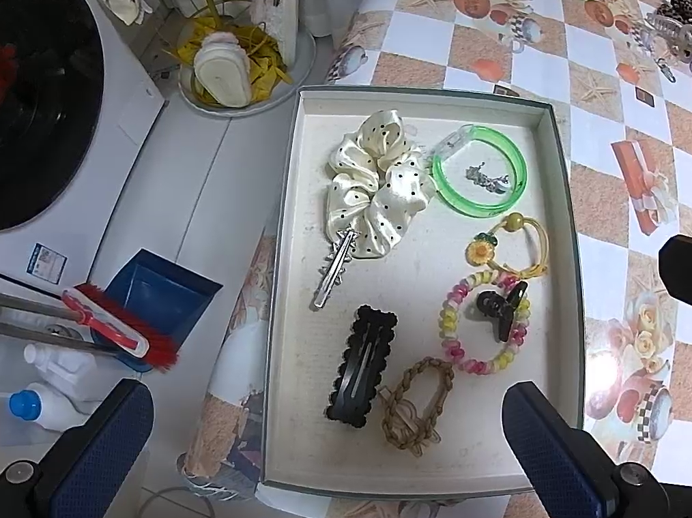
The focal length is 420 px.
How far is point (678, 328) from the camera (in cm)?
26.3
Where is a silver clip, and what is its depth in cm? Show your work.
Location: (342, 247)
Endpoints: (317, 310), (348, 227)
Apparent size = sqrt((348 - 317)^2 + (310 - 227)^2) = 89 px
Actual size: about 6.1 cm
Distance = focal length * actual size / apparent size = 420 * 6.1 / 89 = 28.8 cm
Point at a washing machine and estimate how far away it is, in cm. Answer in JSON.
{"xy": [5, 164], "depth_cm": 57.7}
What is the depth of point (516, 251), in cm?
29.2
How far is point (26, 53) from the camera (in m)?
0.53
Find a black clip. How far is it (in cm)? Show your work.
Location: (362, 367)
Endpoints: (344, 422), (380, 311)
Apparent size = sqrt((380 - 344)^2 + (422 - 311)^2) = 117 px
Actual size: about 7.8 cm
Distance = focal length * actual size / apparent size = 420 * 7.8 / 117 = 28.0 cm
